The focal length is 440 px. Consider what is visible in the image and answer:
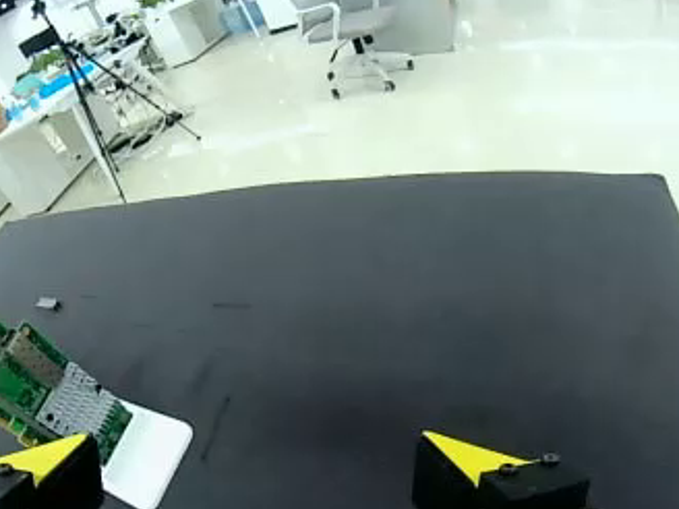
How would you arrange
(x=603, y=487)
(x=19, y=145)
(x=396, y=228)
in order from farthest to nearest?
(x=19, y=145), (x=396, y=228), (x=603, y=487)

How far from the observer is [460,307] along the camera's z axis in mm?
318

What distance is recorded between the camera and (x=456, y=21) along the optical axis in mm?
3091

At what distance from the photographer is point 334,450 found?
0.267 m

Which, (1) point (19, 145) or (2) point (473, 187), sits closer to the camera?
(2) point (473, 187)

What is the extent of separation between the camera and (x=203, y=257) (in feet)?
1.497

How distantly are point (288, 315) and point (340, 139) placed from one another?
1947mm

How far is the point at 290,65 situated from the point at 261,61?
0.497m

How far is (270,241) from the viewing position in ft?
1.446

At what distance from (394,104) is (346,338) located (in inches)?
87.54

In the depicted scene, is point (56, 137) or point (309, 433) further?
point (56, 137)

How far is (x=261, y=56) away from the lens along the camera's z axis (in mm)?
3739

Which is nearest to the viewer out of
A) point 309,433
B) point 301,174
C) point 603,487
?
point 603,487

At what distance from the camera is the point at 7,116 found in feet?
7.266

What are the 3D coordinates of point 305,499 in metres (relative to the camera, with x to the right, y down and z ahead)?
(-0.017, 0.155, 0.247)

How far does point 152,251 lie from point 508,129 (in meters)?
1.818

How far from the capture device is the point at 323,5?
7.168ft

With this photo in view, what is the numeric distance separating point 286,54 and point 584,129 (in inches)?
105.84

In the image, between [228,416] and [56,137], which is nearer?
[228,416]

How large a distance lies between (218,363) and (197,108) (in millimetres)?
3339

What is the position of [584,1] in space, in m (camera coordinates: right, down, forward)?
(2.204, -2.200, 2.882)

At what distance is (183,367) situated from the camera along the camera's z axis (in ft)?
1.164

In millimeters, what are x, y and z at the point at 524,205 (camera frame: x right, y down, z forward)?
(168, -45, 369)
